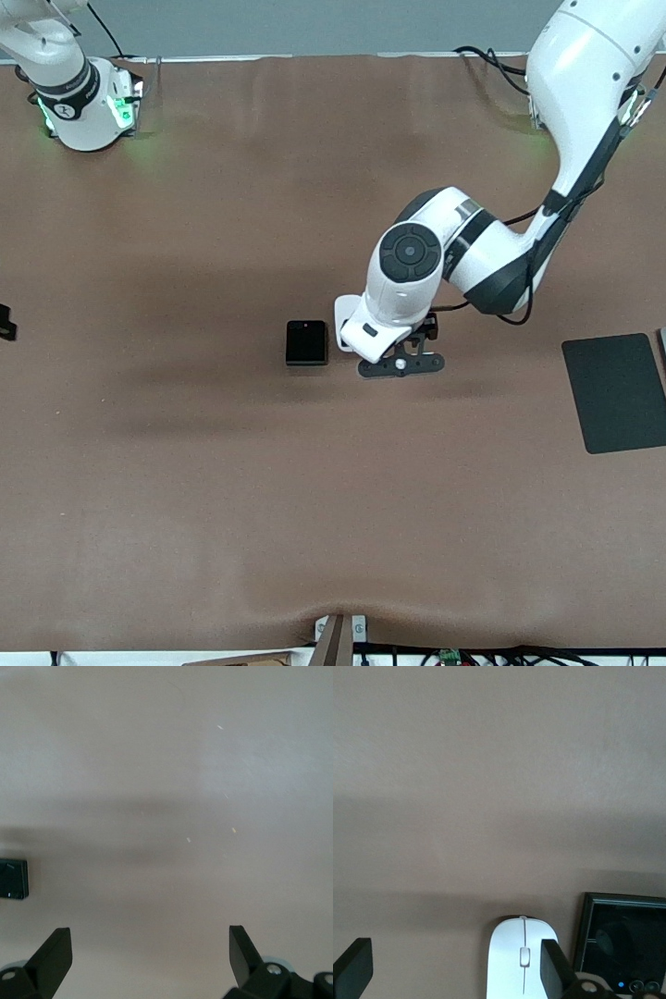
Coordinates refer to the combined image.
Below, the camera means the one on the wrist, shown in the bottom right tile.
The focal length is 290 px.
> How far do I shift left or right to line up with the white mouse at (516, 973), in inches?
1.7 to the right
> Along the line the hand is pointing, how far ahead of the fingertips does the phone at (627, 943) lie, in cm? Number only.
6.4
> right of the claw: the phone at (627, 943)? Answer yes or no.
Yes.
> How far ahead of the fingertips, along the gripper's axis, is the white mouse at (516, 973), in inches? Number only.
2.2
